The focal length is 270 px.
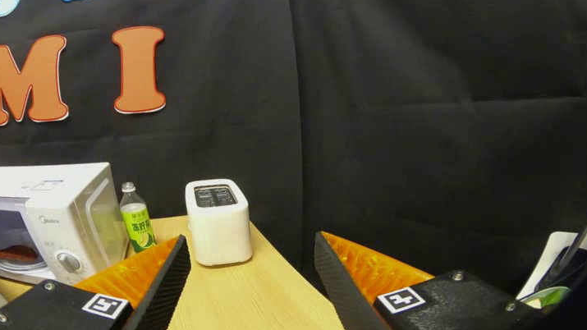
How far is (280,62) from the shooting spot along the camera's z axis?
84.6 cm

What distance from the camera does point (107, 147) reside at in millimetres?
643

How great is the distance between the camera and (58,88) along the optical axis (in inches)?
20.21

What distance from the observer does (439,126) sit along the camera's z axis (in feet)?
1.92

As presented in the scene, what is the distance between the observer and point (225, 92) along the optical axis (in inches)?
30.78

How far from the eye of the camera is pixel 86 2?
0.46 m

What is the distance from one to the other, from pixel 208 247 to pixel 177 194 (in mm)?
373

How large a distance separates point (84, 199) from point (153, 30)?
2.040ft

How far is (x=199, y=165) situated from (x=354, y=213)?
0.53 meters

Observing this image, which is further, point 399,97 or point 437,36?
point 399,97

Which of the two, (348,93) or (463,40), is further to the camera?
(348,93)

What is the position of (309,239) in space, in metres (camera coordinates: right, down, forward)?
(0.074, 0.339, 1.022)

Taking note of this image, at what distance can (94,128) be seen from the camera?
0.61 meters

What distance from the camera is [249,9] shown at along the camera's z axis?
2.459 feet

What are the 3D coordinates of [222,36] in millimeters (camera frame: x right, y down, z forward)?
(-221, -473, 738)

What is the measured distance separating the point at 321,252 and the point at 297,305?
0.32 meters

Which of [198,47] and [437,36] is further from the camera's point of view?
[198,47]

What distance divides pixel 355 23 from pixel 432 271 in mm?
867

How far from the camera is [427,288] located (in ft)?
0.27

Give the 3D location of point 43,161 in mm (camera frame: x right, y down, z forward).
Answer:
(-762, 33, 543)

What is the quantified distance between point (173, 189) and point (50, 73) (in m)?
0.58
